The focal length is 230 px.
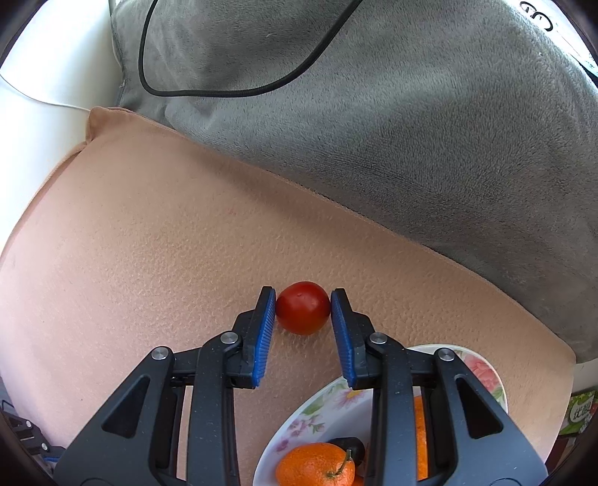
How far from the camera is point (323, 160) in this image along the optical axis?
0.125m

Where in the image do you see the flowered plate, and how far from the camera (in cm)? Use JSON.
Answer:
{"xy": [329, 396], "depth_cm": 8.9}

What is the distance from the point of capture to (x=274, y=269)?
0.495ft

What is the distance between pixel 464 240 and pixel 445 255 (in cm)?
2.8

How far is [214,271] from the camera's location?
0.485 feet

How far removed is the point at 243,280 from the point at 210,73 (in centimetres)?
15.0

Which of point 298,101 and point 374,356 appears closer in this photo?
point 374,356

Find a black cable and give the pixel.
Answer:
(224,94)

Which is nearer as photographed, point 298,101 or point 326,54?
point 326,54

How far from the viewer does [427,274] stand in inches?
5.76

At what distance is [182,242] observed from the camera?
0.156m

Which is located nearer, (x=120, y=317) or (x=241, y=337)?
(x=241, y=337)

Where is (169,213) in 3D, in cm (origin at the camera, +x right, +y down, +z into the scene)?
(-10.8, -1.9, 16.7)

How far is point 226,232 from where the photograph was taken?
162 mm

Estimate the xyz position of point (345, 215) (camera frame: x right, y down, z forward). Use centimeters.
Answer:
(3.3, -1.5, 16.6)

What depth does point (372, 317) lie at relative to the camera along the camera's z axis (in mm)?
136

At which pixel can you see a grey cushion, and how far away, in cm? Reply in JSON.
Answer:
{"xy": [374, 112], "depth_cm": 9.1}

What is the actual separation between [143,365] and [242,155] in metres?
0.149

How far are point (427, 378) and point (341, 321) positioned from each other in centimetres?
4.5

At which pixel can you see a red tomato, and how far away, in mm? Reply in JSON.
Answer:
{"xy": [303, 307], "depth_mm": 118}

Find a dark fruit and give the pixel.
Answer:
[350, 447]

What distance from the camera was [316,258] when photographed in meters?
0.154
